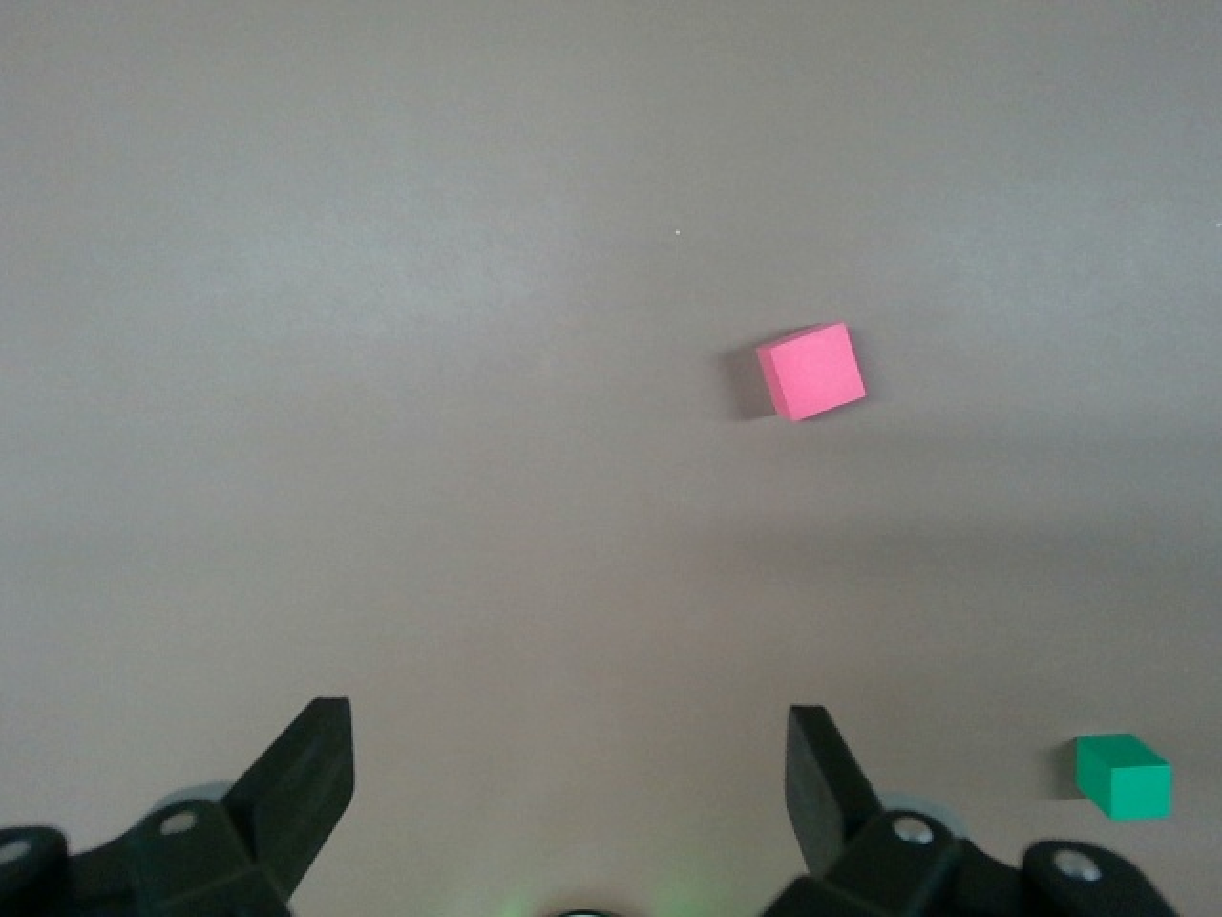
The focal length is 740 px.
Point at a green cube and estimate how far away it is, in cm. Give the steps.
Location: (1121, 776)
Edges: (1124, 734), (1124, 818)
Span in pixels = 818 - 734 = 84 px
Real span ≈ 7.1 cm
Distance = focal length * real span / span in pixels = 740 * 7.1 / 84 = 62.5 cm
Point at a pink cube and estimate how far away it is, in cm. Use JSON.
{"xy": [810, 371], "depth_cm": 56.4}
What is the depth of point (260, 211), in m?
0.607
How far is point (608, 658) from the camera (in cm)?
66.4
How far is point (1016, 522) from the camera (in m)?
0.636
